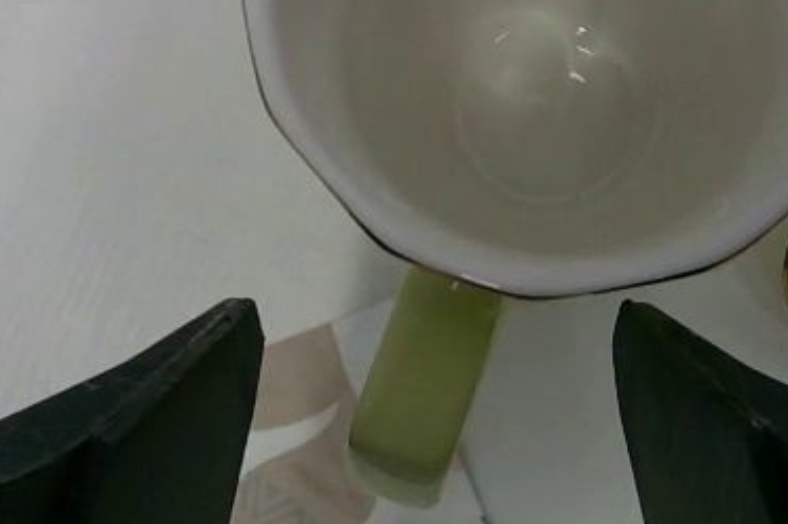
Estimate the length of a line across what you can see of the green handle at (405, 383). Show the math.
True span ≈ 1.5 cm
Edge pixels: (368, 370), (470, 406)
Apparent span = √((470 - 368)² + (406 - 370)²) = 108 px
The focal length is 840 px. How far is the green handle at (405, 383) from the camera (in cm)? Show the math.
Depth = focal length × true span / apparent span = 840 × 1.5 / 108 = 11.7 cm
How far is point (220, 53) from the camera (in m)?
0.229
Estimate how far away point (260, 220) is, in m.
0.223
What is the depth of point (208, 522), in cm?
11.7
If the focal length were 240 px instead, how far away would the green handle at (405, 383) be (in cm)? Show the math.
Depth = focal length × true span / apparent span = 240 × 1.5 / 108 = 3.3 cm
